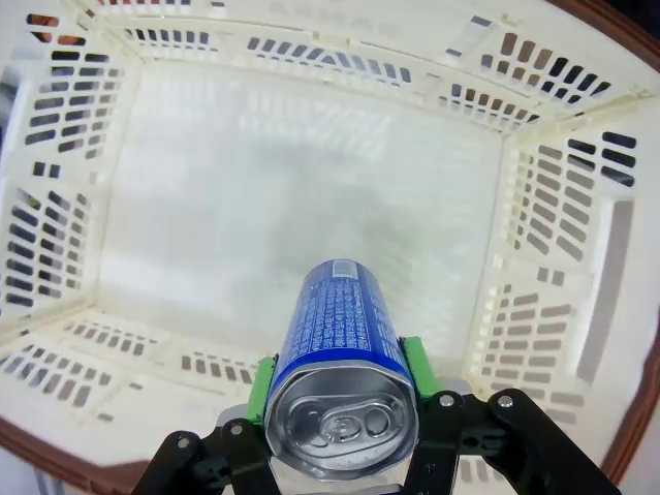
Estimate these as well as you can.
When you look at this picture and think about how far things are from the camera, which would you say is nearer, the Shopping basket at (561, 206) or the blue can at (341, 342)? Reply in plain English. The nearer one is the blue can.
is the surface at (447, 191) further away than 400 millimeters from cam nope
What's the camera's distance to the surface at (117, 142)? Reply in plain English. About 277 millimeters.
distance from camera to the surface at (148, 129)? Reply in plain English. It's 284 millimeters away.
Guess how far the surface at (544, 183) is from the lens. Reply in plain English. About 268 millimeters.
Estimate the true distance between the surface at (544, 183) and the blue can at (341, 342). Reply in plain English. Around 243 millimeters, point to point.
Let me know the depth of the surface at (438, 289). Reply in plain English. 317 millimeters or so.
